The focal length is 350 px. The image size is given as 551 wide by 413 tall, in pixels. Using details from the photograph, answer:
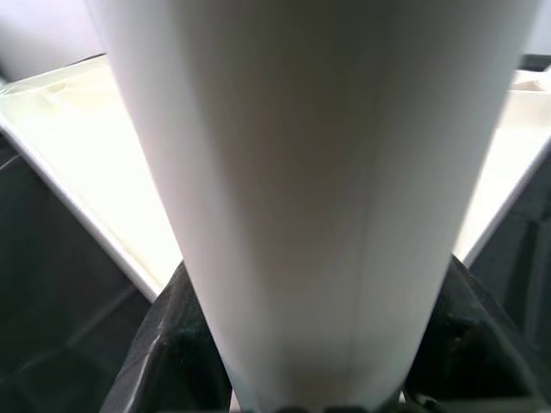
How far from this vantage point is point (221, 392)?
66mm

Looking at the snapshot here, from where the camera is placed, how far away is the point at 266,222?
5.0cm

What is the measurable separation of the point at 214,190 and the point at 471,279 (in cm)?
5.0

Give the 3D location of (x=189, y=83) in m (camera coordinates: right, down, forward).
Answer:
(-0.010, -0.014, 0.042)

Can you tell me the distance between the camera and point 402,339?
5.8 centimetres

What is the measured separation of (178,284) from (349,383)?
3.5 cm

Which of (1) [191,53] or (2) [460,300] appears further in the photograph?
(2) [460,300]

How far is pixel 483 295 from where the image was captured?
0.062 metres

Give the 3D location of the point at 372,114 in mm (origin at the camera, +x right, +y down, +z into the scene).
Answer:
(11, -10, 41)

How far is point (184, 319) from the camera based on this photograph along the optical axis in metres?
0.060

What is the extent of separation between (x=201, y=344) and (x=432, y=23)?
0.058 m

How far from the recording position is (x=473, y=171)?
2.10 inches

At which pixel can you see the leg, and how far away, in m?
(300, 189), 0.046 m

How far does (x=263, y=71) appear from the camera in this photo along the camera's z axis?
39 millimetres

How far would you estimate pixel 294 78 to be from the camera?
0.039 metres

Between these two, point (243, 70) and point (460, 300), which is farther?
point (460, 300)
